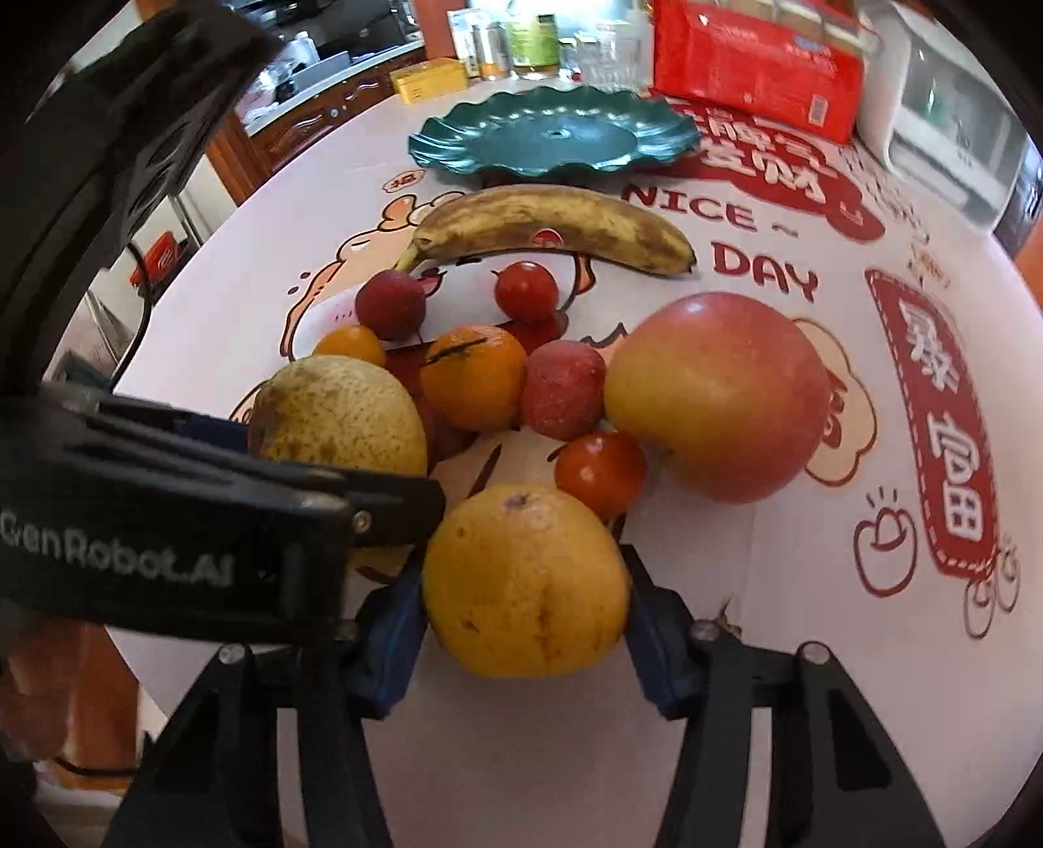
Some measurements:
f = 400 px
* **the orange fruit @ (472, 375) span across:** 1.4 inches
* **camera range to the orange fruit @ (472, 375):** 5.0 inches
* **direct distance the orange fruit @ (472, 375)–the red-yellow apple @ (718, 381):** 3.0 inches
